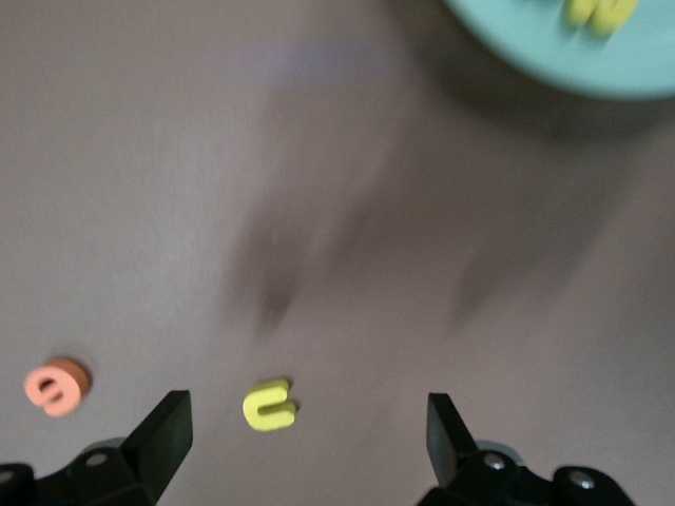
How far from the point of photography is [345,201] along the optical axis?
0.614 feet

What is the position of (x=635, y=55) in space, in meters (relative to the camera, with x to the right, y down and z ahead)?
(0.119, -0.080, 0.162)

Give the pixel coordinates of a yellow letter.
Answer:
(600, 10)

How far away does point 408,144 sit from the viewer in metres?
0.181

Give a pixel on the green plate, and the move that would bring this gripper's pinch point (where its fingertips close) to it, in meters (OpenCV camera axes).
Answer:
(550, 47), offset (0.093, -0.140, -0.006)

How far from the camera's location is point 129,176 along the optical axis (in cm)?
18.1

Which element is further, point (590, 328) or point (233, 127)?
point (590, 328)

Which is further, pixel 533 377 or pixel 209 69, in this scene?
pixel 533 377

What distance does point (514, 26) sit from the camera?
0.510ft

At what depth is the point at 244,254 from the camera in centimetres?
19.2

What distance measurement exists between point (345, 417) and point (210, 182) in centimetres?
13.9

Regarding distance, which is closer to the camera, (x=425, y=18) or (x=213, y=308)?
(x=425, y=18)

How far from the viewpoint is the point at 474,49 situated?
6.69 inches

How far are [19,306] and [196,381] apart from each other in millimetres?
92

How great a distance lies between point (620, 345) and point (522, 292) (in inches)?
2.53

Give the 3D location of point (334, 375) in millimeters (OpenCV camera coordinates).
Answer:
(-3, 63, 211)

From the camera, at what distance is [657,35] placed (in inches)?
6.44

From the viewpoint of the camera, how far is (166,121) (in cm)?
17.5

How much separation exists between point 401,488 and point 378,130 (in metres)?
0.197
